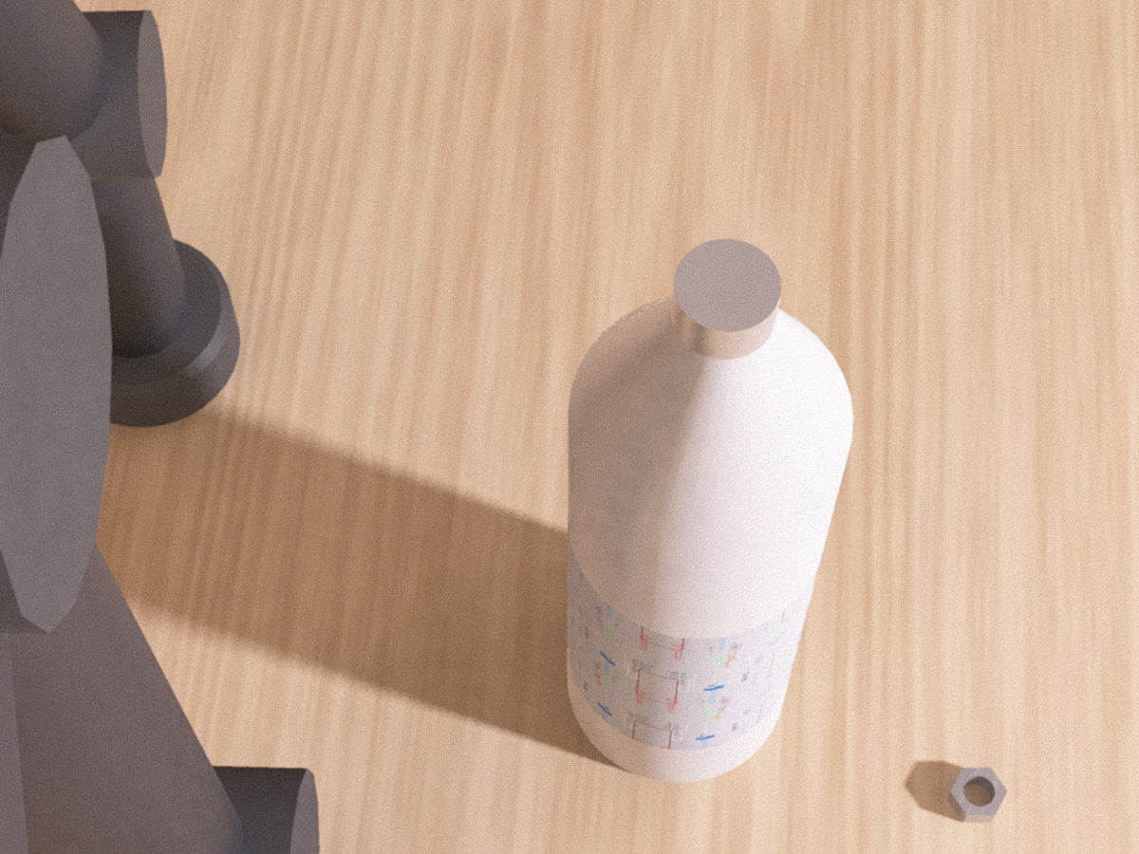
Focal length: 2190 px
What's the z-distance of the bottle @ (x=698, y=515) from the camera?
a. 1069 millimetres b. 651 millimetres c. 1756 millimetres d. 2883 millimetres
b.
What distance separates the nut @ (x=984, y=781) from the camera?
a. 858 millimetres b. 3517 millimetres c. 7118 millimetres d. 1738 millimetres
a.
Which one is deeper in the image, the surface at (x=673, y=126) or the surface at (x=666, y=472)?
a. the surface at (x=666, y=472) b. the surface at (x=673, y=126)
b.
